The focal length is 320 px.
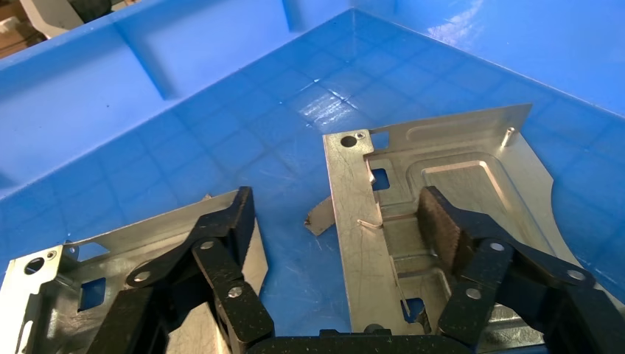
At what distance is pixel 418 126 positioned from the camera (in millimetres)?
188

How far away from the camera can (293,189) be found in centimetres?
21.4

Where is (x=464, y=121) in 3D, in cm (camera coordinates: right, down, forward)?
(8.9, -3.5, 18.8)

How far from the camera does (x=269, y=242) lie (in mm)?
195

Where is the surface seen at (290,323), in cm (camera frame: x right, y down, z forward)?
(-1.2, 7.4, 16.6)

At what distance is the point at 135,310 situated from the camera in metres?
0.086

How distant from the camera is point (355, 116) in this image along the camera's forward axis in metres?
0.243

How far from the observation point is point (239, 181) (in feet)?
0.736

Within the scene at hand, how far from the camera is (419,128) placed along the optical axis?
190mm

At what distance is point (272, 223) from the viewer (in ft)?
0.664

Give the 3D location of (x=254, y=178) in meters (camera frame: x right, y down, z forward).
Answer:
(-0.041, -0.001, 0.224)

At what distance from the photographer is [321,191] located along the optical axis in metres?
0.210

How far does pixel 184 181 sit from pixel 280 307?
118mm
